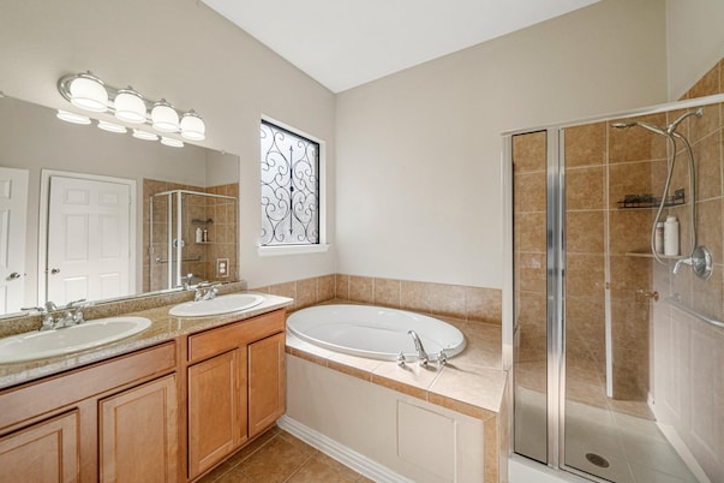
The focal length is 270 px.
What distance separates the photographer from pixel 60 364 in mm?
876

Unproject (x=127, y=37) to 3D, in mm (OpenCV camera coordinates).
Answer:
(-1292, -1121, 1446)

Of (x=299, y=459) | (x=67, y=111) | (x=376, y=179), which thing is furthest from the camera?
(x=376, y=179)

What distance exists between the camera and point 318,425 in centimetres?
166

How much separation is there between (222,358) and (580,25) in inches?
121

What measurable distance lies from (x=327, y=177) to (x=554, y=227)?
6.77 ft

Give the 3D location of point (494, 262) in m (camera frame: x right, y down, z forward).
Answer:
(1.03, 0.16, 2.11)

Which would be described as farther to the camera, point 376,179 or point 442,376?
point 376,179

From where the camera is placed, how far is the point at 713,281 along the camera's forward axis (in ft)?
4.04

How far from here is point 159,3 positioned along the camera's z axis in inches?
61.7

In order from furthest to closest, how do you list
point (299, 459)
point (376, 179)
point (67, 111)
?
1. point (376, 179)
2. point (299, 459)
3. point (67, 111)

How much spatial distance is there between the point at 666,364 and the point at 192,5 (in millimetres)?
3498

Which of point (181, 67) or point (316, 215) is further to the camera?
point (316, 215)

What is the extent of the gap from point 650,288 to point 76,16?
322 cm

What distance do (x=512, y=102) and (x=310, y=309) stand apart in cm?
235

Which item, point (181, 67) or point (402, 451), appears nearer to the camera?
point (402, 451)

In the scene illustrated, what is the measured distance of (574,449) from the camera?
1.44m

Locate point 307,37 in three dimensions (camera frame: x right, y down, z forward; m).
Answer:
(-0.43, -1.60, 2.09)

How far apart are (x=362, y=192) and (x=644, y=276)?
2.10 metres

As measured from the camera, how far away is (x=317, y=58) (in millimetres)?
2331

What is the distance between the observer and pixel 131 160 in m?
1.49

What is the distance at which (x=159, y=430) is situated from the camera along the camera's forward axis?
1.16 meters

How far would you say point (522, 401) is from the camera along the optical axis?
1.51m
